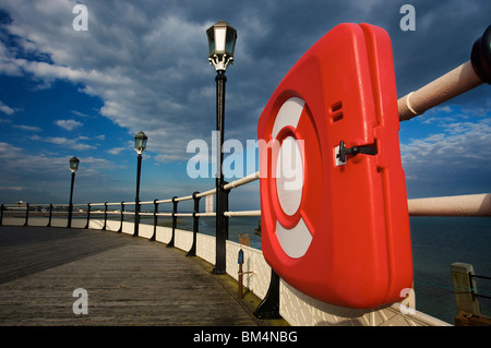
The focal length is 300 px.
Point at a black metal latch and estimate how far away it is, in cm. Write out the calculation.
Pixel: (354, 151)
Endpoints: (336, 154), (375, 147)
Size in pixels = sqrt((375 - 336)^2 + (154 - 147)^2) = 40 px
Actual size ≈ 10.9 cm
Depth = focal length * actual size / size in pixels = 300 * 10.9 / 40 = 81.8 cm
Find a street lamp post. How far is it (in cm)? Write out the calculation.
Pixel: (222, 62)
Endpoints: (219, 272), (222, 21)
Size in pixels = sqrt((222 - 219)^2 + (272 - 21)^2) = 251 px
Actual size ≈ 313.9 cm
Depth = focal length * actual size / size in pixels = 300 * 313.9 / 251 = 375.2 cm
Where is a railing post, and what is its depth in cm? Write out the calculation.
Pixel: (222, 230)
Endpoints: (219, 273), (224, 181)
Size in pixels = sqrt((224 - 219)^2 + (273 - 181)^2) = 92 px
Actual size ≈ 103.5 cm
Depth = focal length * actual size / size in pixels = 300 * 103.5 / 92 = 337.5 cm
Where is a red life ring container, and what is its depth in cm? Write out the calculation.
Pixel: (336, 174)
Endpoints: (334, 27), (338, 304)
Size in pixels = sqrt((338 - 334)^2 + (304 - 27)^2) = 277 px
Actual size ≈ 81.3 cm
Depth = focal length * actual size / size in pixels = 300 * 81.3 / 277 = 88.1 cm
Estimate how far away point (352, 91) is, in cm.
84.9
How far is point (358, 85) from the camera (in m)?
0.842
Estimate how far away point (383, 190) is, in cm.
82.8
